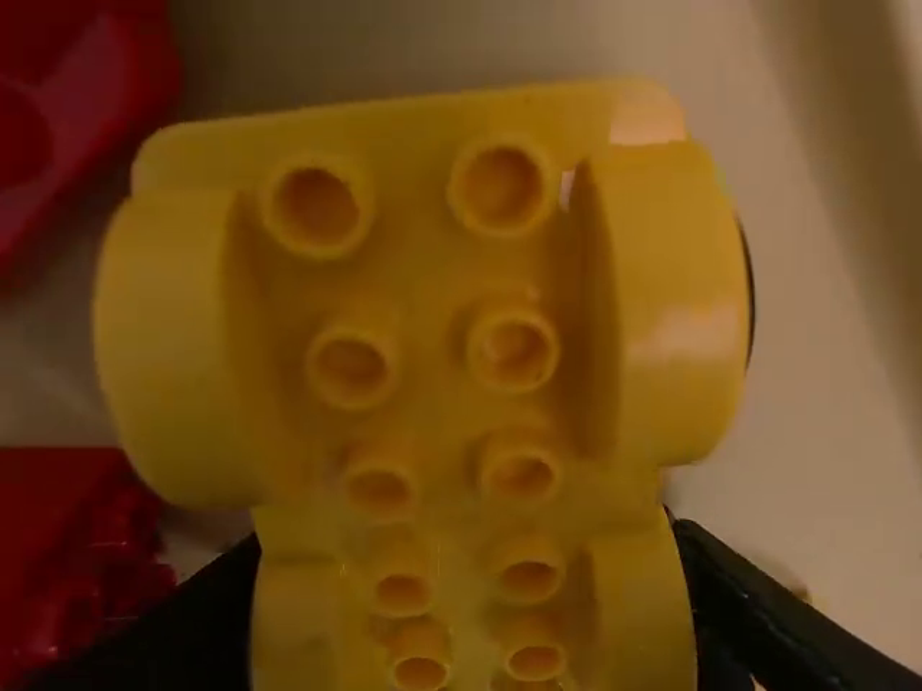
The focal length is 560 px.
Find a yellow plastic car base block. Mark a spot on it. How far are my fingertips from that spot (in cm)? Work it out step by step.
Where the fingertips would meet: at (476, 554), depth ≈ 9.5 cm
Yellow plastic car base block: at (398, 344), depth ≈ 5.7 cm
Forward = object depth − fingertip depth = 5.7 − 9.5 = -3.8 cm
Right of the fingertips ≈ -0.8 cm
Down from the fingertips ≈ -3.5 cm
Straight-line distance = √(forward² + right² + down²) = √((-3.8)² + (-0.8)² + (-3.5)²) = 5.2 cm
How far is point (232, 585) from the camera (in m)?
0.073
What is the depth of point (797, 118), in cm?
6.8
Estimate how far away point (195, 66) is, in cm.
6.3
